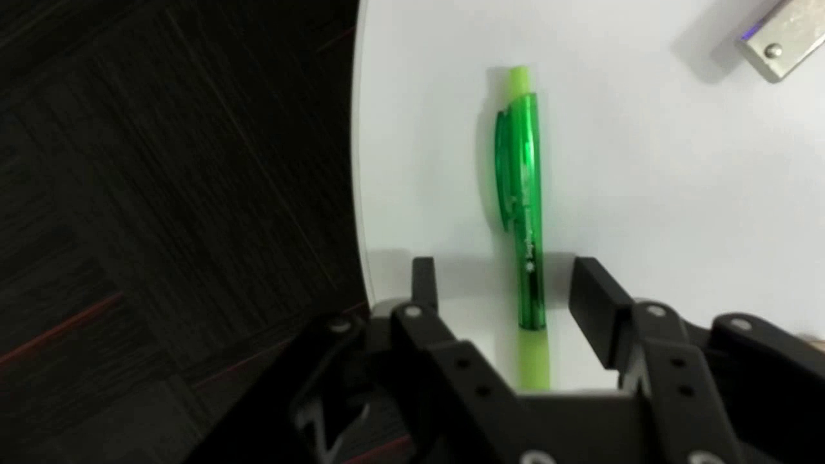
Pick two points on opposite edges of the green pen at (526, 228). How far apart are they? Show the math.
Real size ≈ 1.3 cm
Opposite edges: (505, 230), (542, 228)
Apparent size = sqrt((542 - 505)^2 + (230 - 228)^2) = 37 px
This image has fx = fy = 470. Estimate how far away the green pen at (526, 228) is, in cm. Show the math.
Depth = focal length * real size / apparent size = 470 * 1.3 / 37 = 16.5 cm
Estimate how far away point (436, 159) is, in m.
0.166
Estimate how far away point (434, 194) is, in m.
0.169
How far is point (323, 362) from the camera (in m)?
0.102
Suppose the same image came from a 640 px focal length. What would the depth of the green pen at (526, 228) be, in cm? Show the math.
Depth = focal length * real size / apparent size = 640 * 1.3 / 37 = 22.5 cm
